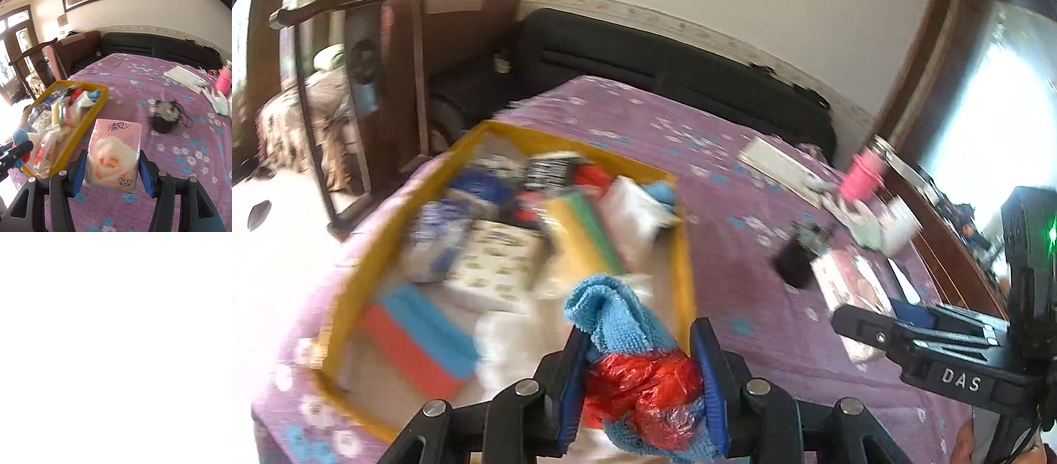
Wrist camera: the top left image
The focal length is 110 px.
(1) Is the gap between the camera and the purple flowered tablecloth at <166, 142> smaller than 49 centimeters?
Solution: Yes.
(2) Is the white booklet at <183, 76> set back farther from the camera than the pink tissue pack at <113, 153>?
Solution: Yes.
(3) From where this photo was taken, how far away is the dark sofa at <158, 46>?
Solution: 115.5 centimeters.
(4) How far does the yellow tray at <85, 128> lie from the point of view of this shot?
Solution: 25.3 centimeters.
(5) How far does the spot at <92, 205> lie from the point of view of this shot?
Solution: 14.9 centimeters.
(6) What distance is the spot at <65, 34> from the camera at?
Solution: 171.9 centimeters.
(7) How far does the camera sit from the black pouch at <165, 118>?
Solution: 21.7 centimeters.
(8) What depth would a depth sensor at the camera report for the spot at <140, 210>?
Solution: 13.9 centimeters.
